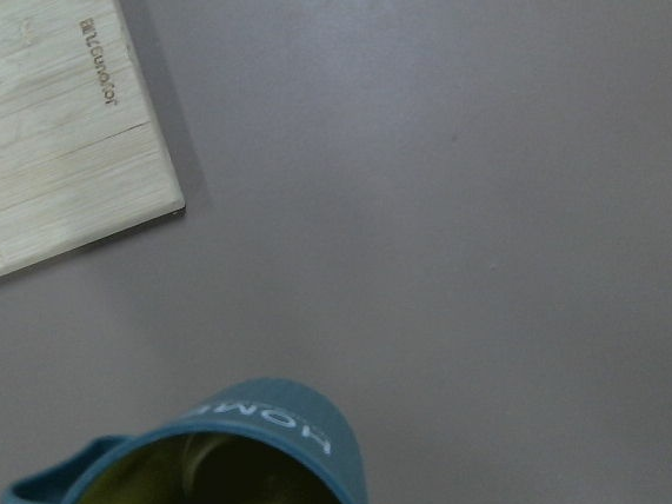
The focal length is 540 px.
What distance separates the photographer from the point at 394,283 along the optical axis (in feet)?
1.243

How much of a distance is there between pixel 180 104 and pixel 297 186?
4.24 inches

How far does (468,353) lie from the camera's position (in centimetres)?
37.1

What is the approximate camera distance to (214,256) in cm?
39.1

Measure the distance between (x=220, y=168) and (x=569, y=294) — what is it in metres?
0.257

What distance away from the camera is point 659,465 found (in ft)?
1.167

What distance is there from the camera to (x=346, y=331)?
37.9cm

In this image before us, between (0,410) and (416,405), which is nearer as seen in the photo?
(416,405)

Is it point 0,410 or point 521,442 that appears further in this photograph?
point 0,410

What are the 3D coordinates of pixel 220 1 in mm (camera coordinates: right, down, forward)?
(-86, -187, 404)

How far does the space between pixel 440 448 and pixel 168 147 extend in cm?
28.6

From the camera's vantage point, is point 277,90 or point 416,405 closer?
point 416,405

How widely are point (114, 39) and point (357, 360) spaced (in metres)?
0.289

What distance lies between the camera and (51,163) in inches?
15.32

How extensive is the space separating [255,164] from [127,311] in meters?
0.142

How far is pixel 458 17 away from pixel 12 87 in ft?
1.083

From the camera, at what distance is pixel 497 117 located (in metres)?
0.382

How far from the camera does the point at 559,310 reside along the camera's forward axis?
0.368 metres

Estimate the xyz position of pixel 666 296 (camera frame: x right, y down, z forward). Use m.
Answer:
(0.218, 0.029, 0.363)

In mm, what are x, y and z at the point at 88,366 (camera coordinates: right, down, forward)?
(-180, 84, 393)

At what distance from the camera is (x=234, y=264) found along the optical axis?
0.389 metres
